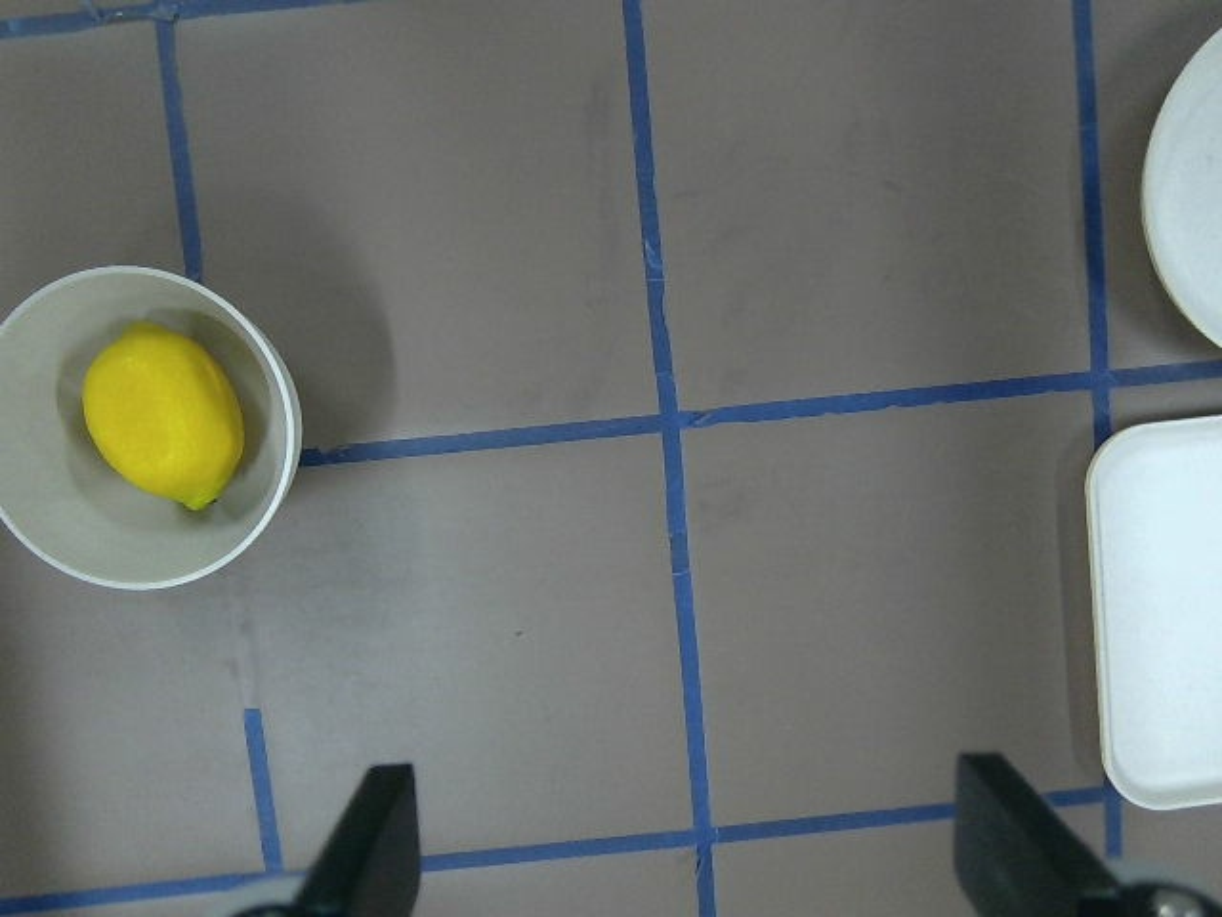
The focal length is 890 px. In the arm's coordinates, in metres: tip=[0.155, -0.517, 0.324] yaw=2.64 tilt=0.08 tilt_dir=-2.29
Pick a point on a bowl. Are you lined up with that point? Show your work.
Bowl: pixel (58, 541)
Where the gripper would land: (629, 541)
Offset right in the picture ≈ -0.278 m
Offset up in the picture ≈ 0.014 m
Picture right, in the arm's axes = (cos(yaw), sin(yaw)) = (cos(2.64), sin(2.64)) = (-0.877, 0.481)
Picture up, in the arm's axes = (-sin(yaw), cos(yaw)) = (-0.481, -0.877)
Move = offset right * picture right + offset up * picture up = -0.278 * (-0.877, 0.481) + 0.014 * (-0.481, -0.877) = (0.237, -0.146) m
Goal = tip + move = (0.155, -0.517) + (0.237, -0.146) = (0.392, -0.663) m
Distance to move = sqrt(0.237^2 + (-0.146)^2) = 0.278 m
Lined up (within 0.02 m)? 0.278 >= 0.02, so no
